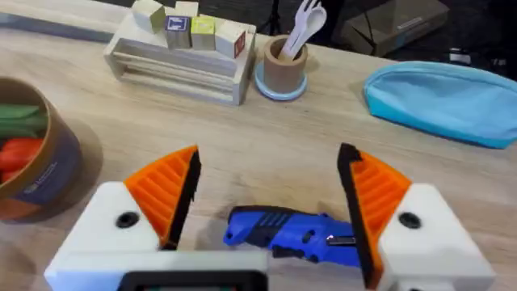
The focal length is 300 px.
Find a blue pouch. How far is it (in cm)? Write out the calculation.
Location: (444, 93)
Opposite edges: (435, 134), (450, 64)
Span in the image = √((450 - 435)² + (134 - 64)²) = 72 px
Physical span ≈ 10.1 cm
Distance from the camera = focal length × physical span / span in the image = 300 × 10.1 / 72 = 42.1 cm
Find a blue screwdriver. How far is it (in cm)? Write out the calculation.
Location: (291, 235)
Opposite edges: (291, 256), (297, 211)
Span in the image = √((297 - 291)² + (256 - 211)²) = 45 px
Physical span ≈ 4.7 cm
Distance from the camera = focal length × physical span / span in the image = 300 × 4.7 / 45 = 31.3 cm
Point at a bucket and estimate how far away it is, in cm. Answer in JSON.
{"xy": [32, 162], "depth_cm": 26.4}
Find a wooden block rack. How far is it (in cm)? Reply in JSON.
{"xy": [182, 52], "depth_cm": 39.7}
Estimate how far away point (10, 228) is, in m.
0.326
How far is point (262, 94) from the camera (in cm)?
44.2
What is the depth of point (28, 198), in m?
0.288
